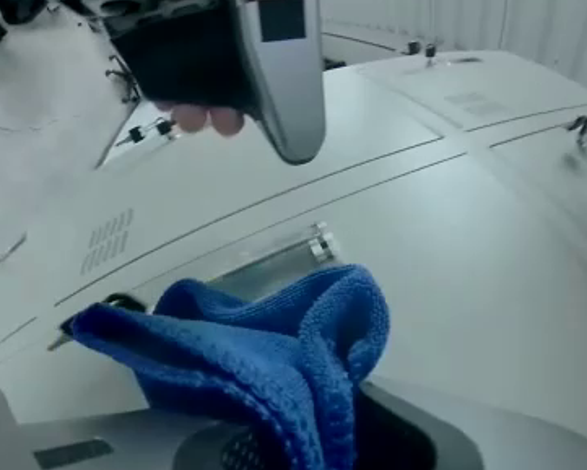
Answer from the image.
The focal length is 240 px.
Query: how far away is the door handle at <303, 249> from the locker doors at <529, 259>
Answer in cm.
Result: 14.8
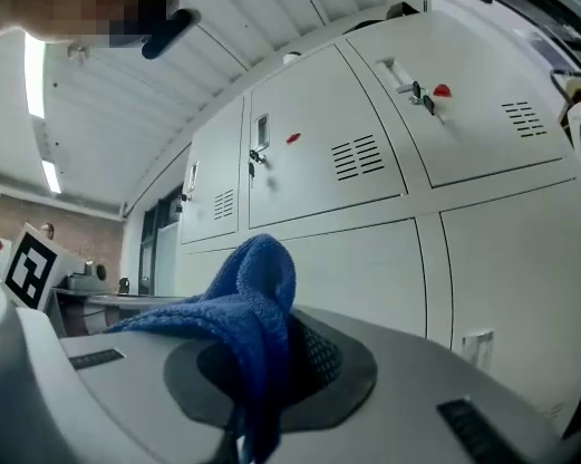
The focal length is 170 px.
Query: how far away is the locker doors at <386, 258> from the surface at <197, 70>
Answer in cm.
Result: 186.5
